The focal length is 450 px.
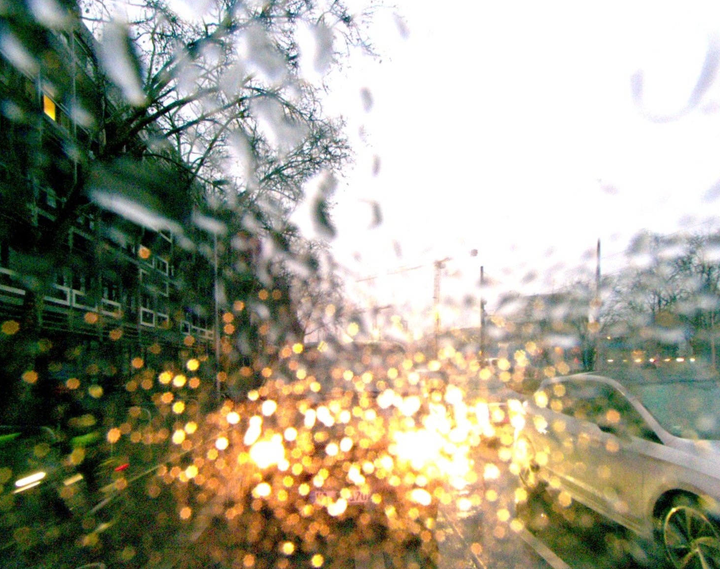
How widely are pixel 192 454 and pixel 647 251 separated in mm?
77455

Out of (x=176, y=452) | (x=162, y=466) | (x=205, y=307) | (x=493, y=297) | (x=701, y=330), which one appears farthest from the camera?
(x=701, y=330)

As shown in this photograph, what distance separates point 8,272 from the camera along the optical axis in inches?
687

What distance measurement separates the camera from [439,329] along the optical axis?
46.8 m

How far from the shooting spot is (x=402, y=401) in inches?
208

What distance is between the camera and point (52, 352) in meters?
22.9

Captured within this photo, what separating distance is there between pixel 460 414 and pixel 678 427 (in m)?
5.56

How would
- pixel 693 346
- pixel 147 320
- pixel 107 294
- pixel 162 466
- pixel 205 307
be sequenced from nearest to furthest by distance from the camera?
1. pixel 162 466
2. pixel 107 294
3. pixel 147 320
4. pixel 205 307
5. pixel 693 346

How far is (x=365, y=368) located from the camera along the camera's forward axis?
5.49m

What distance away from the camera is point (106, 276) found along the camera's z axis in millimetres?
27619

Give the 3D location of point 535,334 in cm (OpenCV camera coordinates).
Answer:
(3017, 885, 7677)

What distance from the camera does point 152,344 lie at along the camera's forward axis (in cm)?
3231

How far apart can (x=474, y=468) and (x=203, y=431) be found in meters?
7.55

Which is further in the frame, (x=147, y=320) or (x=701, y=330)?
(x=701, y=330)

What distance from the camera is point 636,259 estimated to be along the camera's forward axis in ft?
193

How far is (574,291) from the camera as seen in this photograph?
68.6m

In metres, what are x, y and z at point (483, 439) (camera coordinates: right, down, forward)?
(2.70, 3.34, 9.28)

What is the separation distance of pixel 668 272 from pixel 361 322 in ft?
126

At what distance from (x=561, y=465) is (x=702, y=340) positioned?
77.2m

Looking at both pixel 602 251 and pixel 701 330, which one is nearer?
pixel 602 251

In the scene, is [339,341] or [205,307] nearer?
[205,307]

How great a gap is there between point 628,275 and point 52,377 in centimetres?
6046

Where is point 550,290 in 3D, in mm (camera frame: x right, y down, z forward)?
(9992, 474, 23930)
